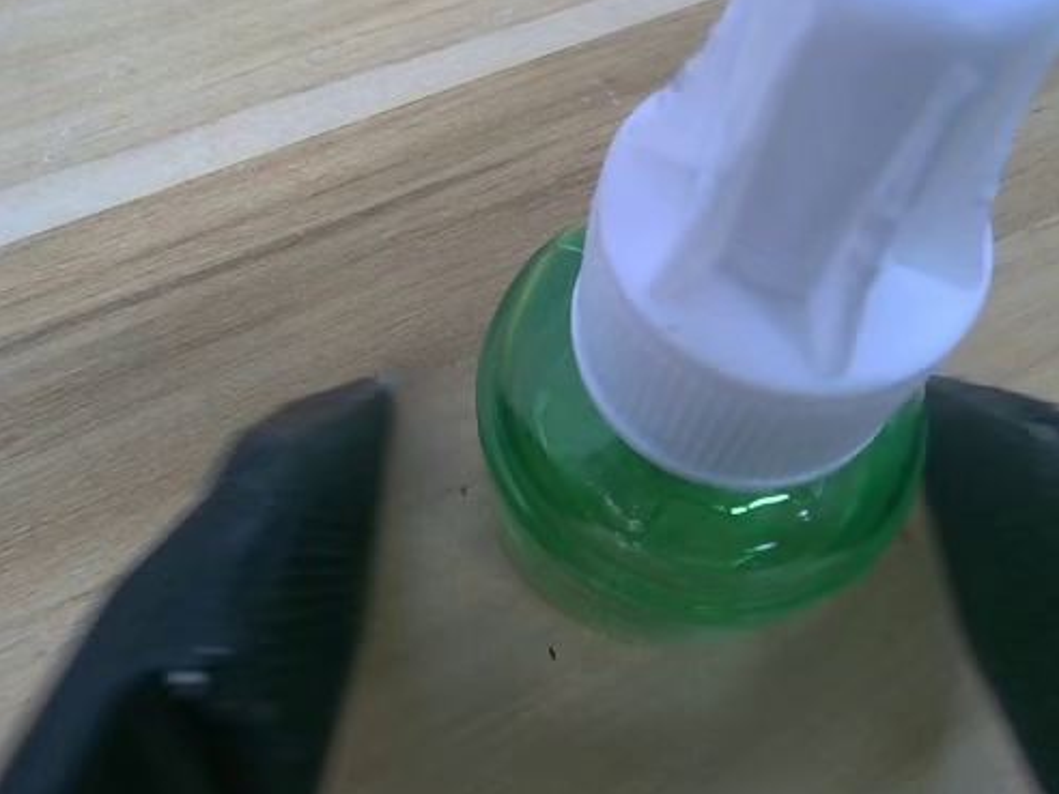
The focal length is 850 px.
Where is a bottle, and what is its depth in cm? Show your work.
Location: (707, 364)
Edges: (603, 167), (983, 299)
Size in pixels = √((983 − 603)² + (299 − 167)²) = 402 px
Real size ≈ 3.0 cm
Distance = focal length × real size ÷ size in pixels = 850 × 3.0 ÷ 402 = 6.3 cm
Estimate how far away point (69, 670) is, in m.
0.06
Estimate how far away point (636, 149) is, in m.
0.06
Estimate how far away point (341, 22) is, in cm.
14.0
